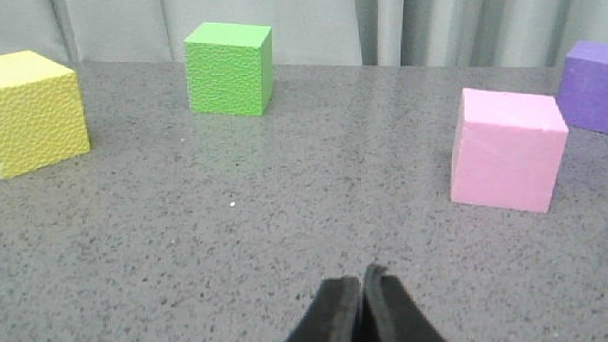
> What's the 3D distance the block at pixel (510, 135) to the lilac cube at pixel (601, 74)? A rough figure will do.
0.17 meters
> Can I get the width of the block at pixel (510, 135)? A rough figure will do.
0.07 meters
